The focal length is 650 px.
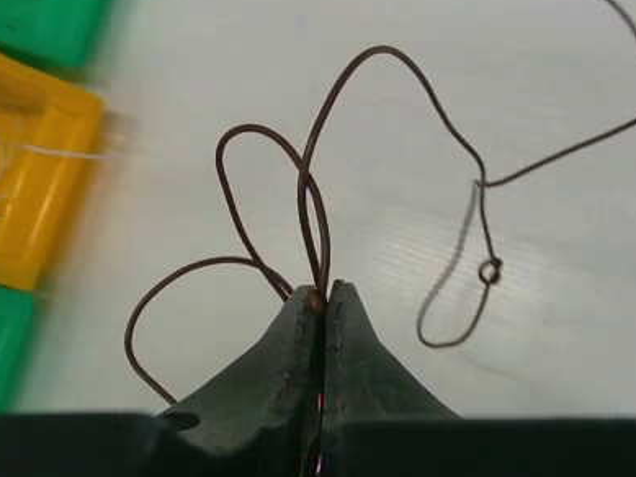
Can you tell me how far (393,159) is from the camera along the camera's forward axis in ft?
1.046

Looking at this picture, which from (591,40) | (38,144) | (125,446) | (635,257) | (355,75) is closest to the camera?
(125,446)

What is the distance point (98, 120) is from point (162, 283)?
0.107m

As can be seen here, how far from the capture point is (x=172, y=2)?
40.7 cm

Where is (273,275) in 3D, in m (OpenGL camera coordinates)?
(-0.022, -0.018, -0.327)

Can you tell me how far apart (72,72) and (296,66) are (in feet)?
0.556

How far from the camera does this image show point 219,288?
348mm

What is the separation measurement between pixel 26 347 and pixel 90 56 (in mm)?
190

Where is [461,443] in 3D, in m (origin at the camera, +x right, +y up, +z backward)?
(0.007, -0.010, -0.033)

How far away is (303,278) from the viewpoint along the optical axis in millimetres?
327

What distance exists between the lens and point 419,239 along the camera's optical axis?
304mm

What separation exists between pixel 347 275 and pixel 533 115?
11.6 cm

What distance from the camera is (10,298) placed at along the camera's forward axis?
1.198ft

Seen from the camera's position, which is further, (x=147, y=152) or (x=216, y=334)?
(x=147, y=152)

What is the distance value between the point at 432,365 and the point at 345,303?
0.176 m

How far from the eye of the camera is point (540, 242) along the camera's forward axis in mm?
280

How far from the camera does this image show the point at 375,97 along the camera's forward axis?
13.00 inches

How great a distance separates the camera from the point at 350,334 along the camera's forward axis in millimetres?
109

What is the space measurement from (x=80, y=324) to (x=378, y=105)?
0.214 meters

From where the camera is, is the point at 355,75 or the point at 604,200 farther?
the point at 355,75

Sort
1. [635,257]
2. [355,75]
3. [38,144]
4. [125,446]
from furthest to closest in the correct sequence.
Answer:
[38,144]
[355,75]
[635,257]
[125,446]

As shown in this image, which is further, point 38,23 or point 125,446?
point 38,23

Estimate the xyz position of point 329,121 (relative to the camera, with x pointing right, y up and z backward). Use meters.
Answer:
(0.006, 0.062, -0.339)
